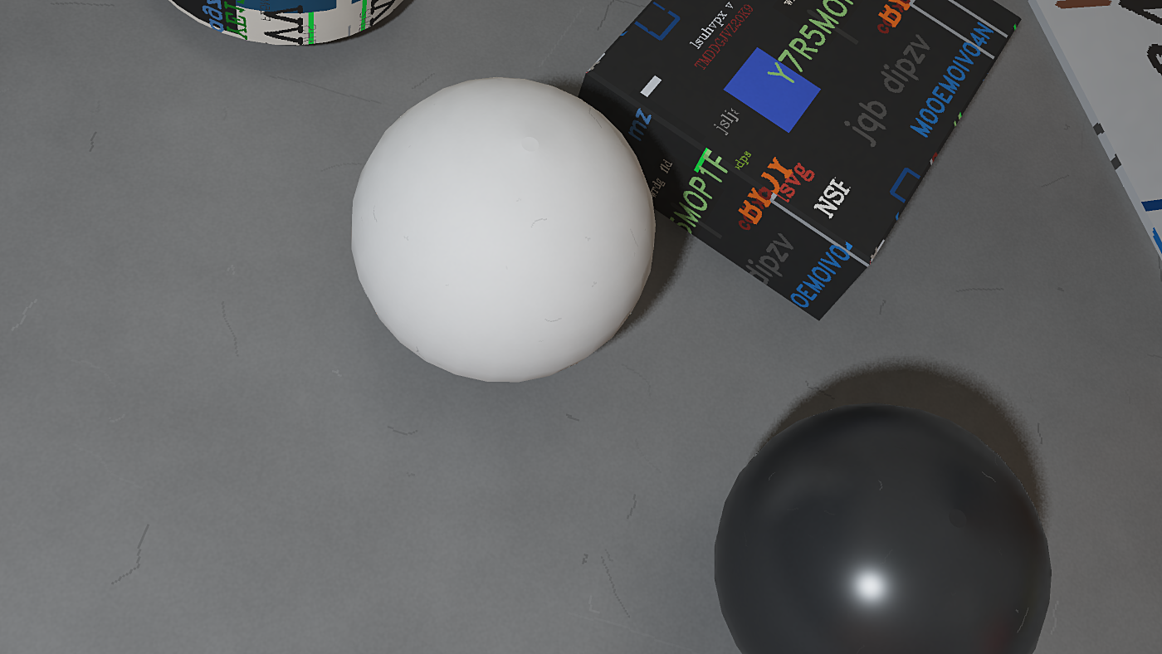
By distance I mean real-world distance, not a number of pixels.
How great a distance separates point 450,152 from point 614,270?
0.113 ft

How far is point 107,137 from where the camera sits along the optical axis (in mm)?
235

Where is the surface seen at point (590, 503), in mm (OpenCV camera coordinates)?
(2, 35, 222)

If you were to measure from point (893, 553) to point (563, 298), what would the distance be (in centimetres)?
6.7

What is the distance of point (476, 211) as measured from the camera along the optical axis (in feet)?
0.601

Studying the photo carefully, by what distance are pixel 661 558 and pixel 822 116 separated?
0.328ft

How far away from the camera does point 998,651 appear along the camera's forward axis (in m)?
0.174

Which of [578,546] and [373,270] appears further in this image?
[578,546]

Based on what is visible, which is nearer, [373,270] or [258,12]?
[373,270]

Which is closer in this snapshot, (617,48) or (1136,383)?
(617,48)

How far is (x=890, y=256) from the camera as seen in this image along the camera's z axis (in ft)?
0.867

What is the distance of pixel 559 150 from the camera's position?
0.188 m

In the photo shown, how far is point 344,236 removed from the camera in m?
0.236

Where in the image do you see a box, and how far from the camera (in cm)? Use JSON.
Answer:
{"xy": [794, 121], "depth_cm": 24.0}

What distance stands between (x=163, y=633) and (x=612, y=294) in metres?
0.098

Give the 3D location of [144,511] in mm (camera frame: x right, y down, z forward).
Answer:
(-79, 33, 203)

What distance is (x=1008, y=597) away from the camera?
173 millimetres

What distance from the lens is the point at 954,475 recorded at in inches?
6.98
